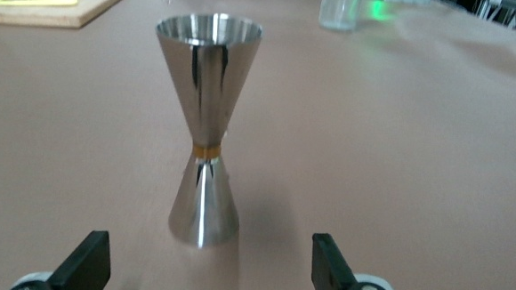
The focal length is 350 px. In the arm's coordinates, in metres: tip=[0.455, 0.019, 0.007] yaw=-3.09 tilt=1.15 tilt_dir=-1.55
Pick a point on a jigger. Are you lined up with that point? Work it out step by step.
Jigger: pixel (205, 149)
Spot straight below the gripper: (212, 264)
Gap right in the image ≈ -0.006 m
Gap up in the image ≈ 0.026 m
Image right, in the arm's axes = (cos(yaw), sin(yaw)) = (cos(-3.09), sin(-3.09)) = (-0.999, -0.052)
Image up, in the arm's axes = (-sin(yaw), cos(yaw)) = (0.052, -0.999)
Move = gap right × image right + gap up × image up = -0.006 × (-0.999, -0.052) + 0.026 × (0.052, -0.999) = (0.007, -0.026) m
New position = tip + move = (0.455, 0.019) + (0.007, -0.026) = (0.462, -0.007) m
Distance to move = √(0.007² + (-0.026)²) = 0.027 m
Lined up (within 0.02 m)? 0.027 ≥ 0.02, so no
